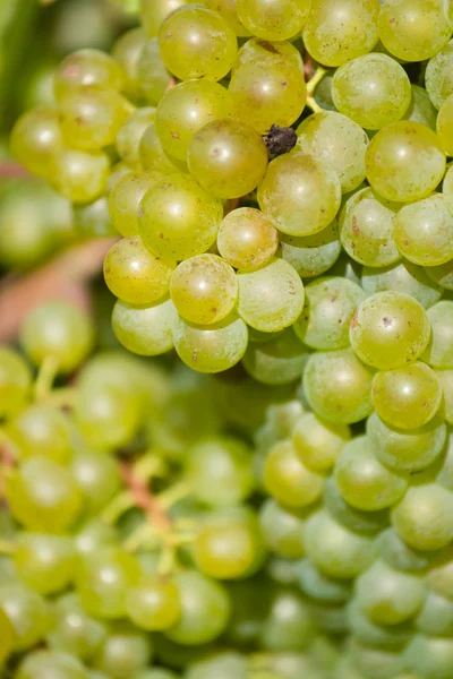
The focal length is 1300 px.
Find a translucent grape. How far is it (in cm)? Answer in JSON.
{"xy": [299, 194], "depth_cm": 21.8}
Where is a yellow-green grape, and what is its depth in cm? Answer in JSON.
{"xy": [179, 217], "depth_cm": 22.1}
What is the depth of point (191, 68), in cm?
22.8
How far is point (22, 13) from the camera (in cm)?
29.3
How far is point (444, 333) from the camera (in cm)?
23.4
